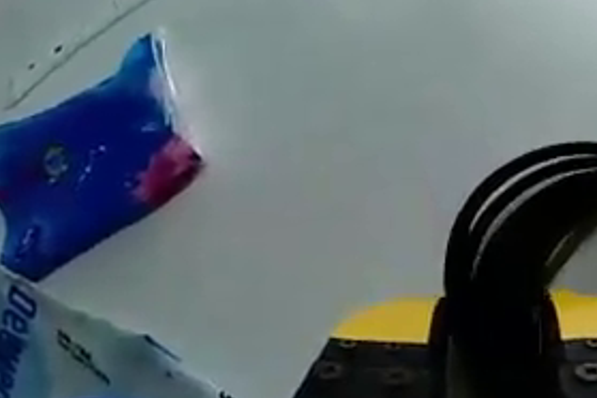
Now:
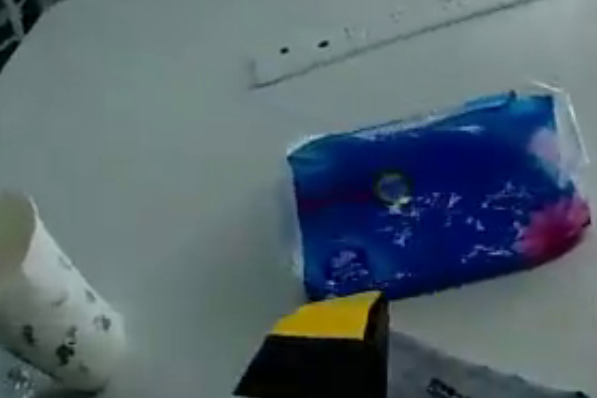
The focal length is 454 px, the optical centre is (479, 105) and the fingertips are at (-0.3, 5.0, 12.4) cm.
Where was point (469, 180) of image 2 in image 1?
[109, 137]
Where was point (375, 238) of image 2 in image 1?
[48, 211]
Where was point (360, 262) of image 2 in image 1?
[35, 236]
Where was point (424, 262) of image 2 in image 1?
[75, 223]
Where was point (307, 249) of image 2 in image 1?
[8, 235]
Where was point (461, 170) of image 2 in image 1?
[103, 128]
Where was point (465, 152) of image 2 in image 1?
[104, 111]
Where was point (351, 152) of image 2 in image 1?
[21, 136]
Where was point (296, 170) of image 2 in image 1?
out of view
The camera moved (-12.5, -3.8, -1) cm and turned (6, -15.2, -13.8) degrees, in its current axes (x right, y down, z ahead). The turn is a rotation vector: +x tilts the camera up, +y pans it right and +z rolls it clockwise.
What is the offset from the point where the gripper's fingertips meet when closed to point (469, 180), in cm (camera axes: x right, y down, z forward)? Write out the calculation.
Same point in image 1: (109, 137)
Lens distortion: too large to triangulate
Depth by eye ~ 21.1 cm
Right of the camera = (x - centre x) * depth / focal length = (469 - 479) * 21.1 / 454 = -0.5 cm
Down from the camera = (y - centre y) * depth / focal length = (180 - 105) * 21.1 / 454 = 3.5 cm
From the fingertips = (right, down, depth) - fingertips = (-0.5, 3.5, 21.1) - (-0.3, 5.0, 12.4) = (-0.2, -1.5, 8.7) cm
Between the fingers? no
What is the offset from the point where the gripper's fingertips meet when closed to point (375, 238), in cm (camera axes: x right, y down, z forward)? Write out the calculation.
Same point in image 1: (48, 211)
Lens distortion: too large to triangulate
Depth by eye ~ 19.1 cm
Right of the camera ~ -4.6 cm
Down from the camera ~ 5.9 cm
From the fingertips = (right, down, depth) - fingertips = (-4.6, 5.9, 19.1) - (-0.3, 5.0, 12.4) = (-4.3, 0.9, 6.7) cm
Between the fingers? no
